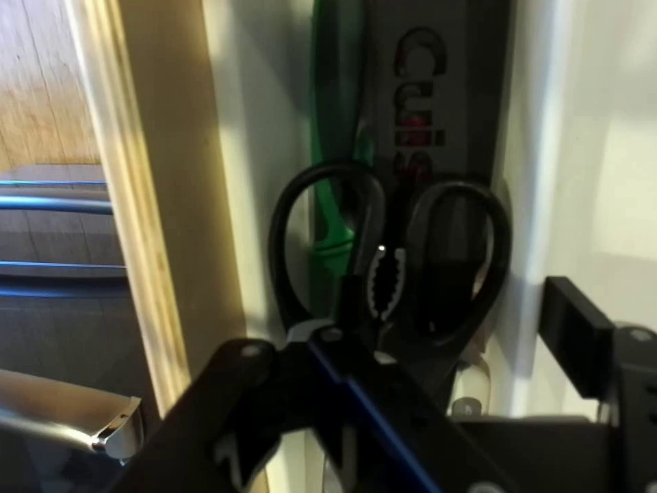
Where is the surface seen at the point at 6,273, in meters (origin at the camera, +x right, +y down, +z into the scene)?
(-0.394, 0.033, 0.638)

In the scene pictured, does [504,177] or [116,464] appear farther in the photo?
[116,464]

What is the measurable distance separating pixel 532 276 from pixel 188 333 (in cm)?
10.6

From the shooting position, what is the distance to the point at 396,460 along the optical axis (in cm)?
8.0

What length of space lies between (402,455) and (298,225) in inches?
4.46

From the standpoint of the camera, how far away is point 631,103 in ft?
0.54

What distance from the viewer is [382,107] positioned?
0.562ft

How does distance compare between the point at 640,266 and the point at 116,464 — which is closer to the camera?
the point at 640,266

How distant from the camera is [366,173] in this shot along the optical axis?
16.1 cm

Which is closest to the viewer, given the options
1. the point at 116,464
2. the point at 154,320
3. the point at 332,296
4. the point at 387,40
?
the point at 154,320

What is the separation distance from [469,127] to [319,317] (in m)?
0.09

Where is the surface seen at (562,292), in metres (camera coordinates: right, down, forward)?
(0.069, 0.013, 0.144)

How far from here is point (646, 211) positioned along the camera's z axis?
177 millimetres

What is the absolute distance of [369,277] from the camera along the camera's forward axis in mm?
171

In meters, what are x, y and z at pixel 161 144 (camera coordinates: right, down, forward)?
(-0.041, -0.025, 0.127)

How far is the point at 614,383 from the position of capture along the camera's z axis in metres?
0.09

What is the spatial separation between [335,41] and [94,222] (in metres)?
0.53

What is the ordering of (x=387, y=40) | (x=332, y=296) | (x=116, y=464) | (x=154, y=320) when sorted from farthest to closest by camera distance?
(x=116, y=464) → (x=332, y=296) → (x=387, y=40) → (x=154, y=320)

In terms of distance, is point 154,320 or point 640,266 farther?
point 640,266

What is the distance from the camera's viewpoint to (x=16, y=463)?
28.3 centimetres

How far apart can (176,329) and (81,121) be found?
987mm

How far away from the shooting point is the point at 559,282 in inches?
5.92

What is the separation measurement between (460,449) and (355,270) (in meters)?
0.10
